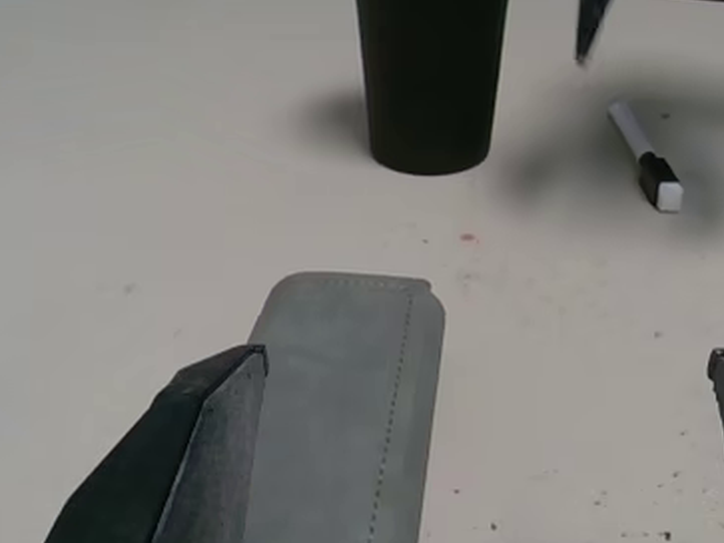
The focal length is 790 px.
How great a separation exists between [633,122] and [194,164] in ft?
0.723

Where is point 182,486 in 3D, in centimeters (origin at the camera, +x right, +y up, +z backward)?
(-1.9, -2.3, -8.6)

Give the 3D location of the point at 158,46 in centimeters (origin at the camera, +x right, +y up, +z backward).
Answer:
(-13.5, 15.1, -53.7)

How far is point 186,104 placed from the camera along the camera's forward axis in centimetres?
45.0

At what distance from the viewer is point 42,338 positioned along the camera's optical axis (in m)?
0.279

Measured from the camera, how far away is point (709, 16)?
0.558m

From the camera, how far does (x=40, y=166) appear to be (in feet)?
1.283

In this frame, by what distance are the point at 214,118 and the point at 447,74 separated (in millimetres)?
151

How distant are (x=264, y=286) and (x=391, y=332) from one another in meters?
0.083

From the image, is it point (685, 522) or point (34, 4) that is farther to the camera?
point (34, 4)

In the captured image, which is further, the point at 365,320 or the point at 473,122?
the point at 473,122

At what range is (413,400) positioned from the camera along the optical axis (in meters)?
0.213

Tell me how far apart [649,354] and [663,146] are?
16.6 centimetres

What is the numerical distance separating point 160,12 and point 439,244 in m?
0.387

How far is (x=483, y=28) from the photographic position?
0.330m

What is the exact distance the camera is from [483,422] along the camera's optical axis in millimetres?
234

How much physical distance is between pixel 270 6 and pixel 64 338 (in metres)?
0.401

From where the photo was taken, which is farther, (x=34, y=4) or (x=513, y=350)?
(x=34, y=4)

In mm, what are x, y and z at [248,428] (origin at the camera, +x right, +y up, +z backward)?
(-16, -22, -112)

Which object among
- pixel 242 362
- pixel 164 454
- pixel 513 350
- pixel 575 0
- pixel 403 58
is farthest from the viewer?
pixel 575 0

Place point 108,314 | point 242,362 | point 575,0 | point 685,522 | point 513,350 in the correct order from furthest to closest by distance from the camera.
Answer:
point 575,0
point 108,314
point 513,350
point 685,522
point 242,362

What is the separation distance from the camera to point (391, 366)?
219mm

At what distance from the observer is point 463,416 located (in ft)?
0.776
